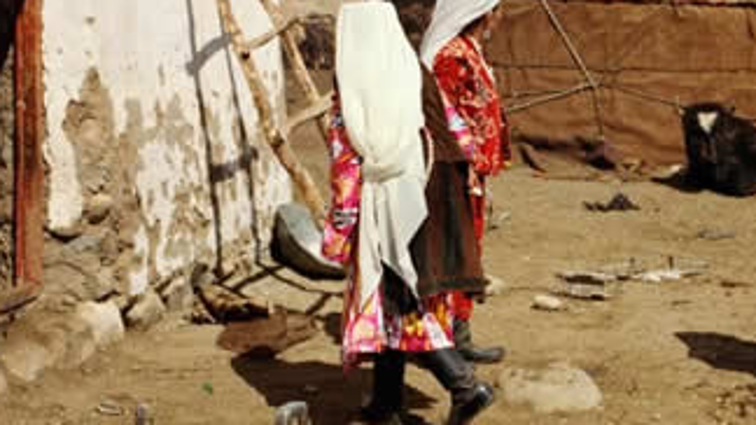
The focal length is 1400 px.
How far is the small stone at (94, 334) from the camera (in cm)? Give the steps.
Edges: (84, 302), (84, 362)
Real span ≈ 26.3 cm
Span in pixels = 362 − 302 = 60 px
Distance from the camera = focal length × real span ÷ span in pixels = 1400 × 26.3 ÷ 60 = 613.7 cm
